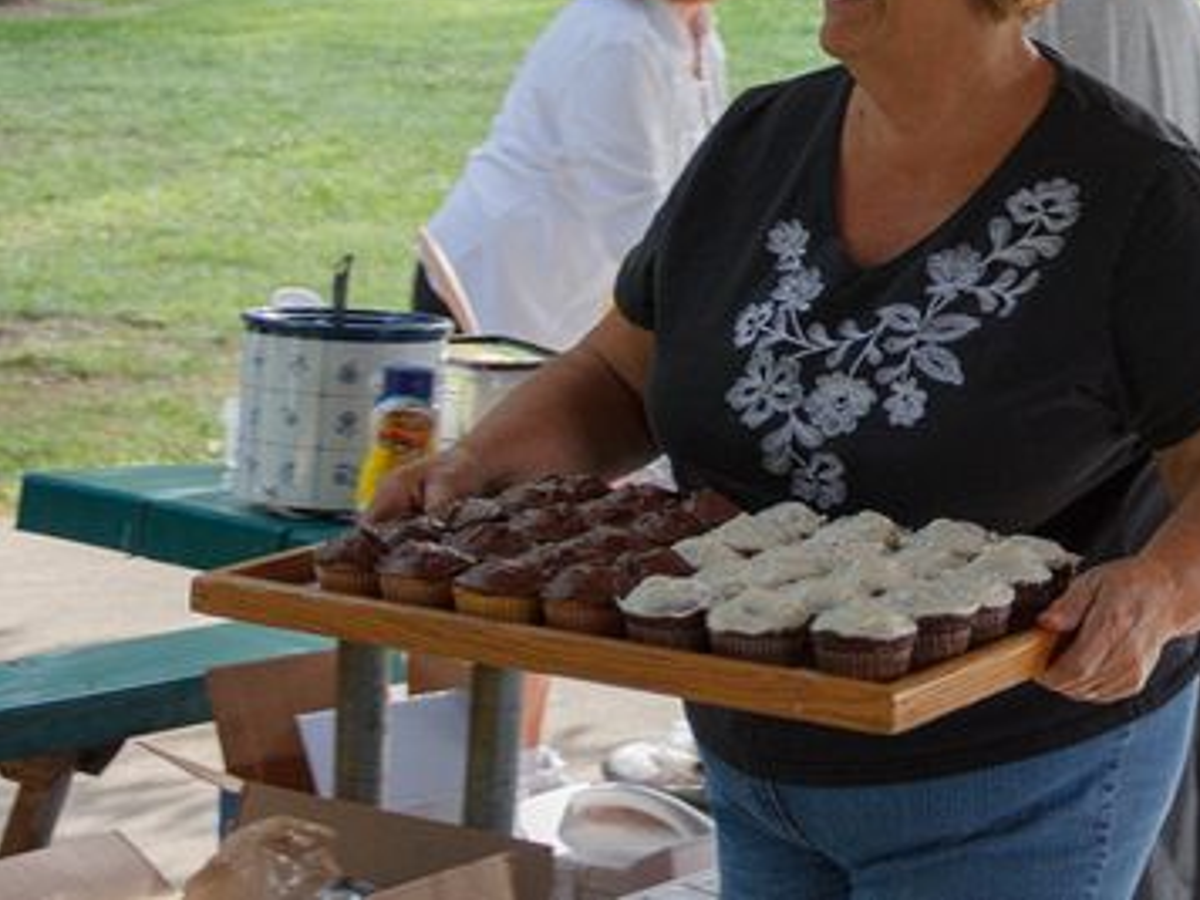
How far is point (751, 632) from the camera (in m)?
2.395
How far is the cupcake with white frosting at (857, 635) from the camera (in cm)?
233.8
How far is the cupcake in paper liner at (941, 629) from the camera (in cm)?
233.6
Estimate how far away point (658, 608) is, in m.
2.481
